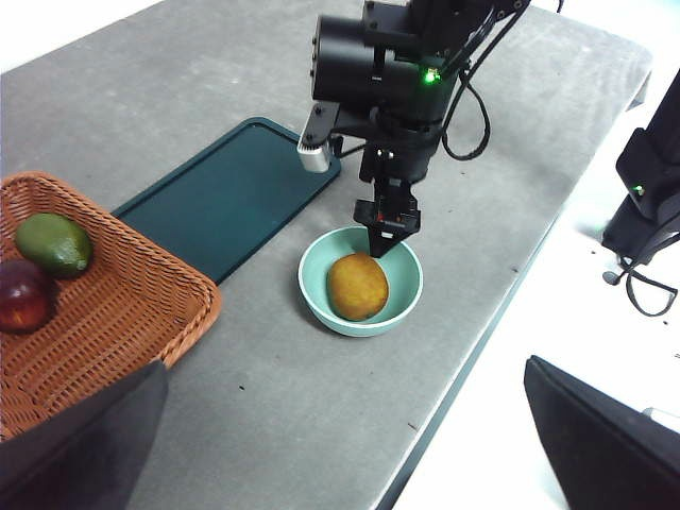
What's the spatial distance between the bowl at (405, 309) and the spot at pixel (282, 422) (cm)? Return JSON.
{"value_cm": 15}
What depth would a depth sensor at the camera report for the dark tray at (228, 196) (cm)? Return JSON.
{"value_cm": 59}
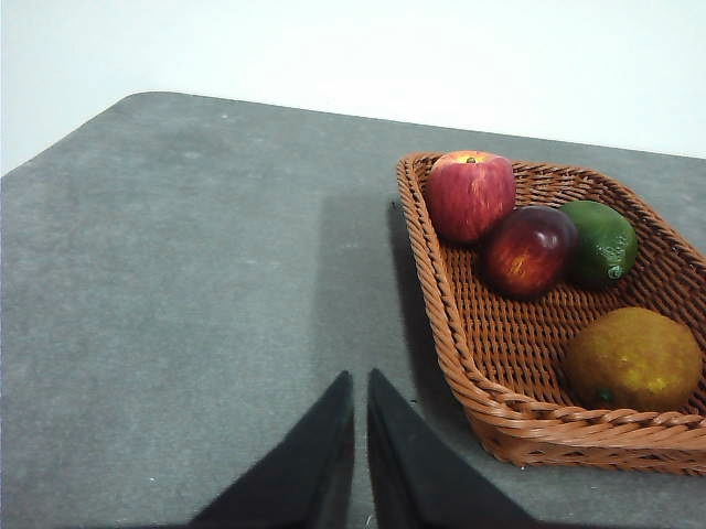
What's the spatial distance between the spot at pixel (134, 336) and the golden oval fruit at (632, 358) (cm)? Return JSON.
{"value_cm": 27}
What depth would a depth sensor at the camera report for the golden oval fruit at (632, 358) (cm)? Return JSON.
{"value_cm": 25}
